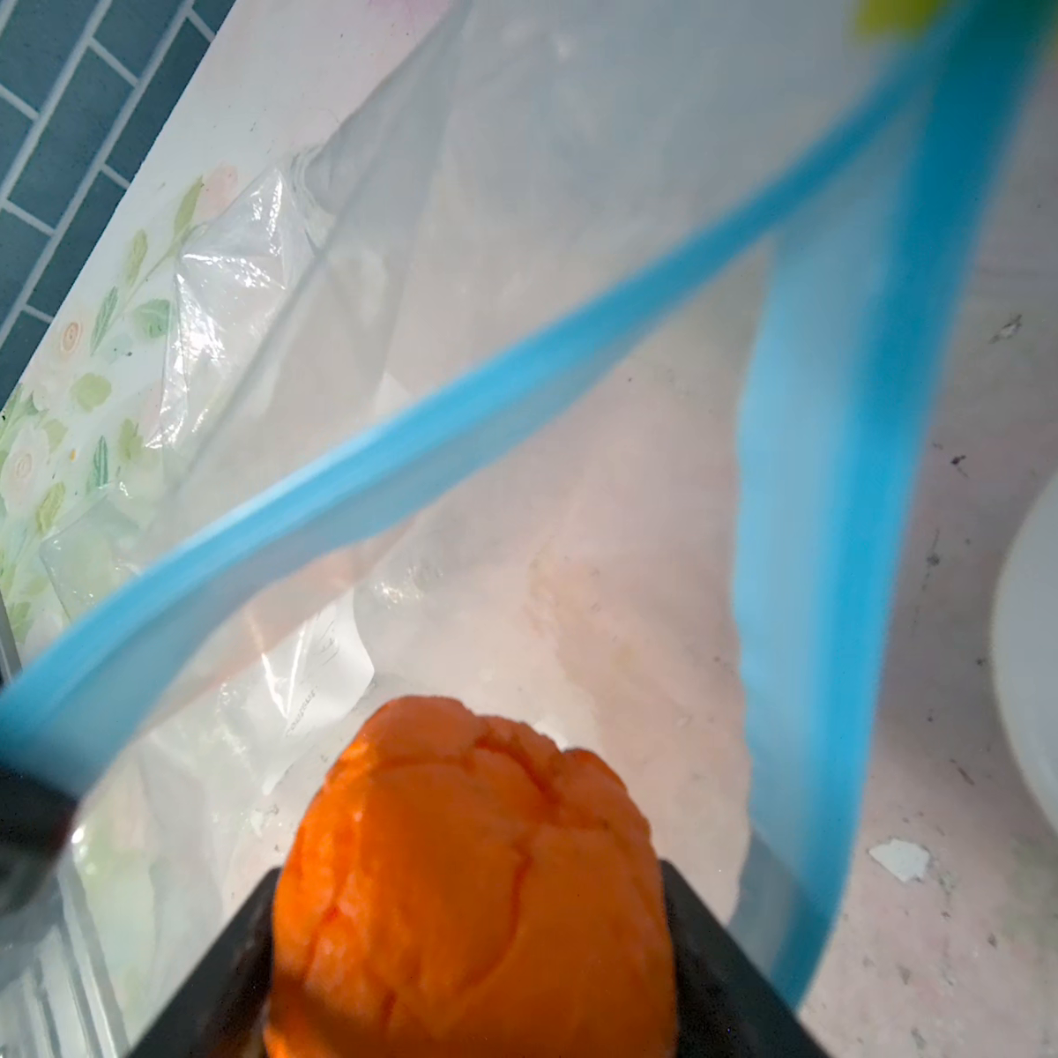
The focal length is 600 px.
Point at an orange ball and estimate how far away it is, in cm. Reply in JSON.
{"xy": [473, 931], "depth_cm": 6.6}
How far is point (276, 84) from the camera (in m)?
0.366
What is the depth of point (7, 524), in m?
0.435
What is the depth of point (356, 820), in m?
0.072
